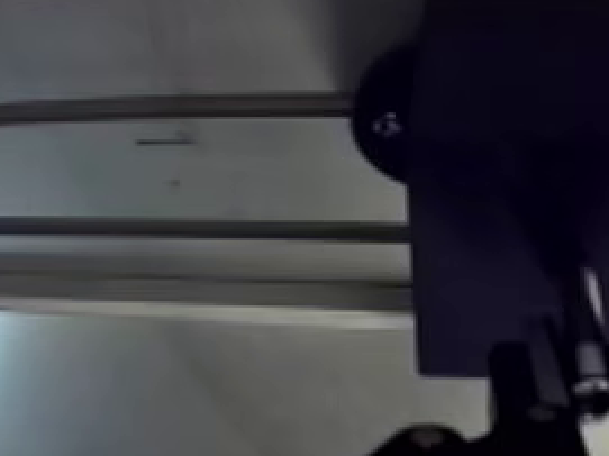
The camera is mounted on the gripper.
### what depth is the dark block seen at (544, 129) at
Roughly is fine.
174 mm.

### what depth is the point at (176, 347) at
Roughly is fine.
332 mm.

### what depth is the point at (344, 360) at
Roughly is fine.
319 mm.

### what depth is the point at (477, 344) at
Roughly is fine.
207 mm.

